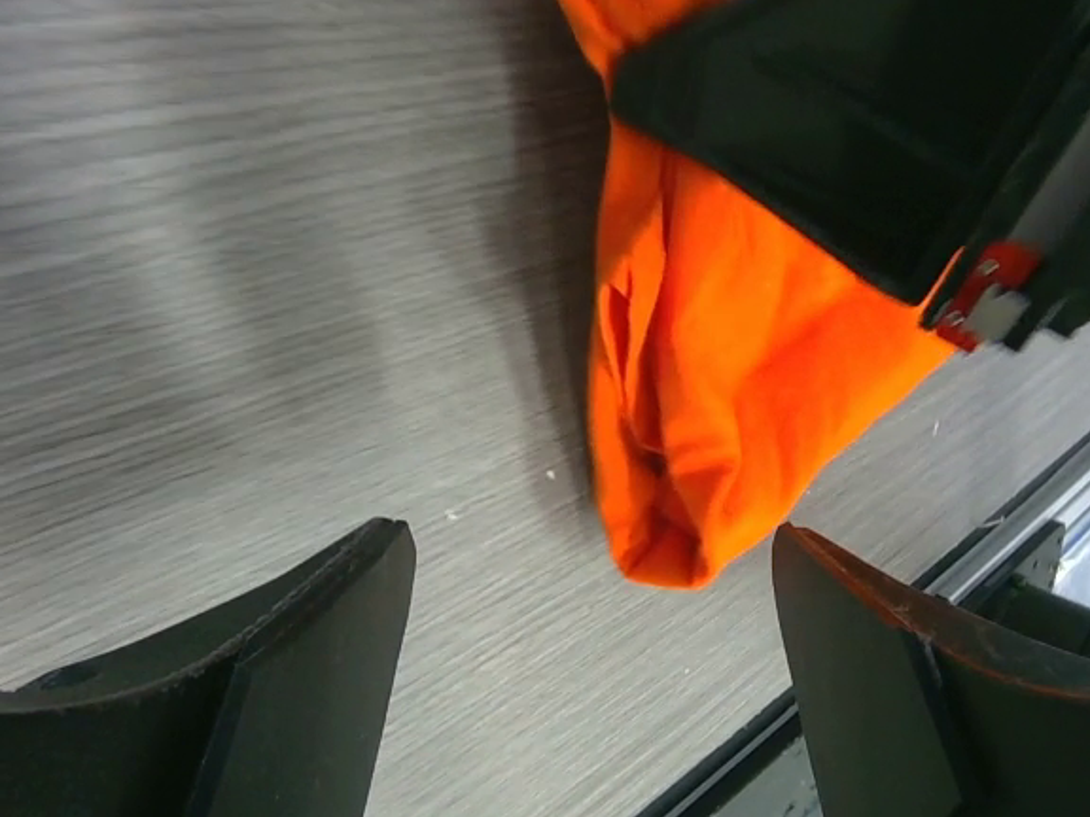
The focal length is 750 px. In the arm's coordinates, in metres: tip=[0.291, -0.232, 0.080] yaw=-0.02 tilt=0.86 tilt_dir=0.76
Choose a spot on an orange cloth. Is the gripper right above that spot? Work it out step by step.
Orange cloth: at (746, 358)
Going straight down, the gripper lands at: (430, 454)
Offset right in the image ≈ 0.086 m
Offset up in the image ≈ 0.021 m
Image right, in the arm's axes = (cos(yaw), sin(yaw)) = (cos(-0.02), sin(-0.02)) = (1.000, -0.020)
Image up, in the arm's axes = (-sin(yaw), cos(yaw)) = (0.020, 1.000)
Move = offset right × image right + offset up × image up = 0.086 × (1.000, -0.020) + 0.021 × (0.020, 1.000) = (0.086, 0.019) m
Goal = tip + move = (0.291, -0.232) + (0.086, 0.019) = (0.377, -0.213) m
Length of the move = √(0.086² + 0.019²) = 0.088 m
Lined up (within 0.02 m)? 0.088 ≥ 0.02, so no
